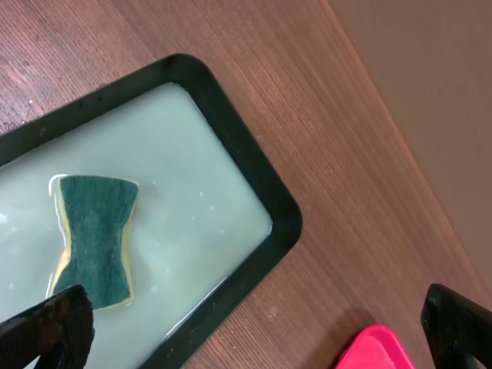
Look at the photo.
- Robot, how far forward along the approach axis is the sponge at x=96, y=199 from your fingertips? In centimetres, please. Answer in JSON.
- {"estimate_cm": 12.4}
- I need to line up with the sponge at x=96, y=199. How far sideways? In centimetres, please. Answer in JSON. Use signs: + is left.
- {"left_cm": 10.7}
